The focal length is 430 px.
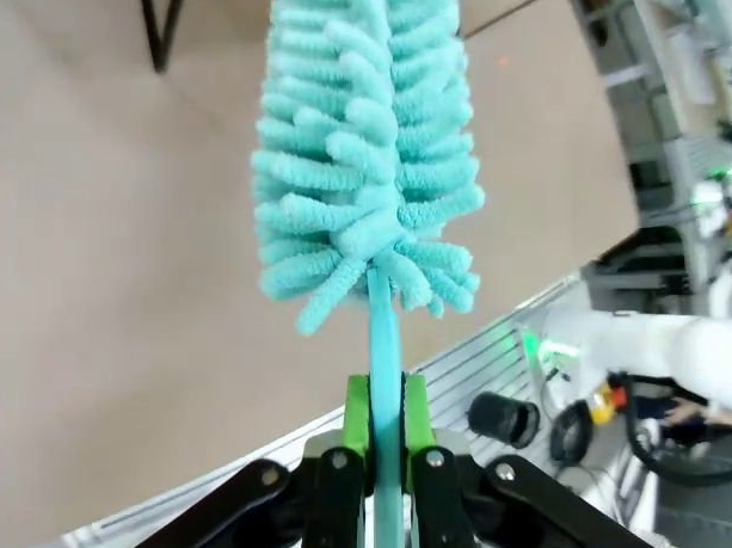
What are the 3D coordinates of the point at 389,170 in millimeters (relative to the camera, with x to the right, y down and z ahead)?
(7, -29, 119)

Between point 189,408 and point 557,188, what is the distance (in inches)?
23.56

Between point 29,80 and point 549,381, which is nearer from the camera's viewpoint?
point 29,80

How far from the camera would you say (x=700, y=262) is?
1392 mm

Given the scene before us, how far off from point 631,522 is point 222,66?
126.0 centimetres

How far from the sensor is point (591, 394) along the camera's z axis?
817mm

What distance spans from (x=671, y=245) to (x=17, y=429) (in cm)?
250.4

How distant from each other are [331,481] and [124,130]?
1.238 ft

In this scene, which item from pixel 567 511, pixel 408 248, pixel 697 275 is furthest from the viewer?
pixel 697 275

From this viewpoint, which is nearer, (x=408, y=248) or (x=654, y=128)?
(x=408, y=248)

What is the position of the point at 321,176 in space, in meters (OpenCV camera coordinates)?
(-0.012, -0.027, 0.117)

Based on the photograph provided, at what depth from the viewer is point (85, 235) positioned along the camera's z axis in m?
0.330

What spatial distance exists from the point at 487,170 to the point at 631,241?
194.9 centimetres

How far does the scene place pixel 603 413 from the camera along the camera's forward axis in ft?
2.689

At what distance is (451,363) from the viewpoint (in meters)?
0.706

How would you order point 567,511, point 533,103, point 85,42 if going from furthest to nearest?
point 533,103 > point 85,42 > point 567,511

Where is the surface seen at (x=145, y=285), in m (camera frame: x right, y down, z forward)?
(-0.200, 0.010, 0.357)

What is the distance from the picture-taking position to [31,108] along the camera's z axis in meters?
0.296

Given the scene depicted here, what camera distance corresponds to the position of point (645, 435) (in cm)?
88.0

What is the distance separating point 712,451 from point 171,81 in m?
3.562

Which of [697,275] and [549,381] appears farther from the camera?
[697,275]

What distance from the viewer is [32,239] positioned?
11.97 inches

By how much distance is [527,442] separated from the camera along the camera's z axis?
0.672 meters
